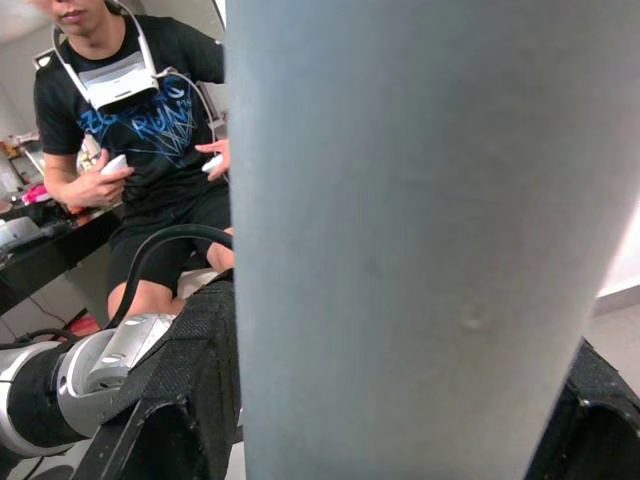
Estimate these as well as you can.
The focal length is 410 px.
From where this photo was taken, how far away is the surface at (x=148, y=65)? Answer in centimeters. roughly 105 cm
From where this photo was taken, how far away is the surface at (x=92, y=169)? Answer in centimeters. roughly 99 cm
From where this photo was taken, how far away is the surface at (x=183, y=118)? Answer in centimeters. roughly 111 cm
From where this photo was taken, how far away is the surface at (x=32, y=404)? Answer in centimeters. roughly 24 cm
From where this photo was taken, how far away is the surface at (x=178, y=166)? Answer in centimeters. roughly 112 cm
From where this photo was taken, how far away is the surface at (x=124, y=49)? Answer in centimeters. roughly 104 cm
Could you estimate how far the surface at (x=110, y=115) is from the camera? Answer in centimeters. roughly 106 cm
